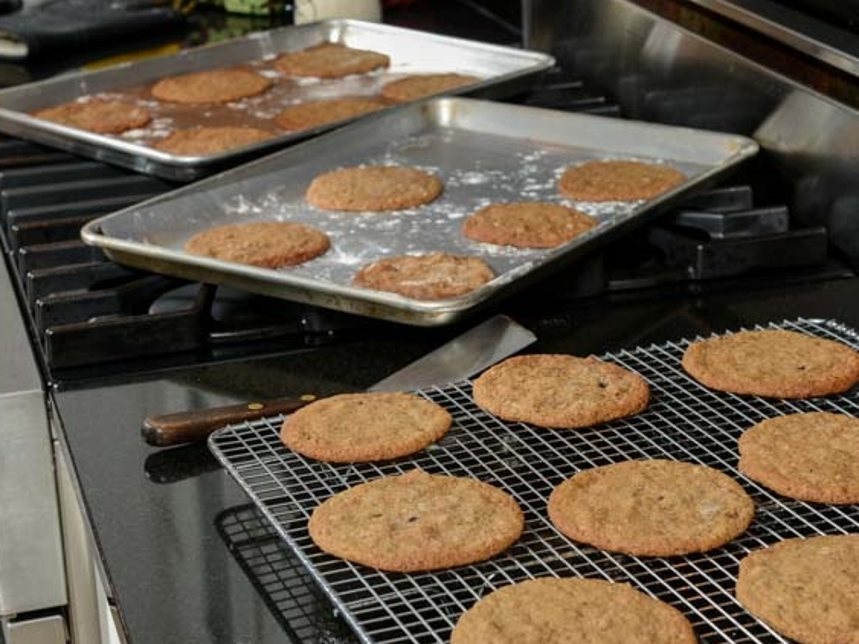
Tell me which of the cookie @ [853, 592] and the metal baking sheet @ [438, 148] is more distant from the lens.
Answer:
Given the cookie @ [853, 592] and the metal baking sheet @ [438, 148], the farther one from the lens is the metal baking sheet.
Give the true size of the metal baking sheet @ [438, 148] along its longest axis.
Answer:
Physically, the metal baking sheet @ [438, 148] is about 0.52 m in length.
